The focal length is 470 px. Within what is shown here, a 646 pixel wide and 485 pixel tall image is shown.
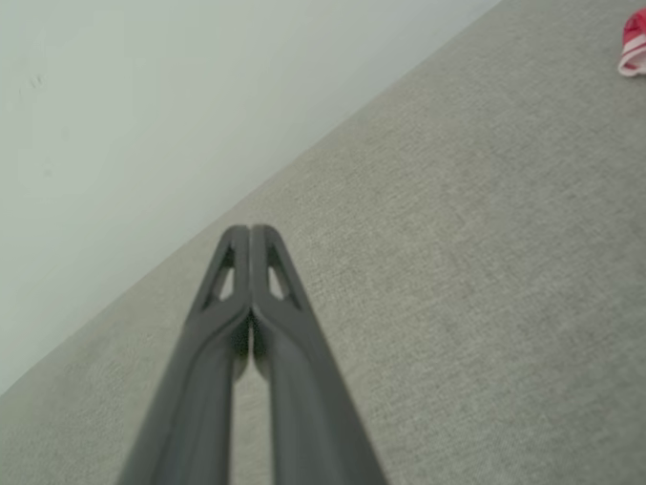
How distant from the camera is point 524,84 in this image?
0.310 metres

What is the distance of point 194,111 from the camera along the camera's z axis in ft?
1.983

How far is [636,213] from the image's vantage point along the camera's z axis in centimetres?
21.3

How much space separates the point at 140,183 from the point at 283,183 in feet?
1.028

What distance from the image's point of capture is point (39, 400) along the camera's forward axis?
0.491 metres

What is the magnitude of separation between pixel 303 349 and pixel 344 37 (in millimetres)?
572

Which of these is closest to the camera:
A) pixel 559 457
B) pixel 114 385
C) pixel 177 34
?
pixel 559 457

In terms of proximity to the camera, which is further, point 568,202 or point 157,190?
point 157,190

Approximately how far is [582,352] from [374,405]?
0.088 meters

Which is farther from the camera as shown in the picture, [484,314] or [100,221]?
[100,221]

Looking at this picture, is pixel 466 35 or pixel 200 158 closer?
pixel 466 35

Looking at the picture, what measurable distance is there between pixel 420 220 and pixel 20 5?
54.7cm

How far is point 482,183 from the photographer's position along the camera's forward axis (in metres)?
0.274

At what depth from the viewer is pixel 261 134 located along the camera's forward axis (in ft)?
2.084

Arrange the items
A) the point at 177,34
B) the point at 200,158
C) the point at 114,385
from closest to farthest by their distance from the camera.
1. the point at 114,385
2. the point at 177,34
3. the point at 200,158

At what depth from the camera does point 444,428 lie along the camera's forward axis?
20.5 cm

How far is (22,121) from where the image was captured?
58.1 centimetres

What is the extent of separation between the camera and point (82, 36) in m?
0.530

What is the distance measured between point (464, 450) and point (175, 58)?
540mm

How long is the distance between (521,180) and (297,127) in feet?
1.372

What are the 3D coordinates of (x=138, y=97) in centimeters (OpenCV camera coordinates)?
(-24.5, -19.4, 58.5)

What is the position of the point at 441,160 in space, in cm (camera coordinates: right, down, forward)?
(7.3, -5.2, 31.0)

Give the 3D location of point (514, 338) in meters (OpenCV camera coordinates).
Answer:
(0.078, 0.039, 0.210)
